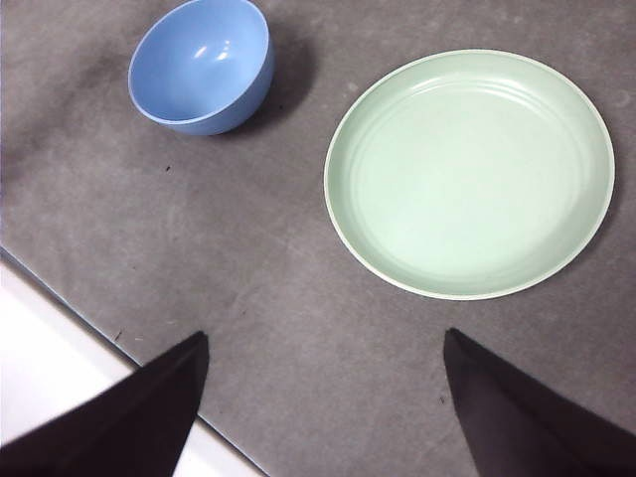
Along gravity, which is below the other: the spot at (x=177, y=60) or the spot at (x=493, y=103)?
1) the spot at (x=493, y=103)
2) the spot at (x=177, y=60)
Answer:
1
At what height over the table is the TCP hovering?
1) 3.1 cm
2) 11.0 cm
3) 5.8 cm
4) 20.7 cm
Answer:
4
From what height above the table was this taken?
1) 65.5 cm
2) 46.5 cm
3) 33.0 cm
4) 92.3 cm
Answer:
3
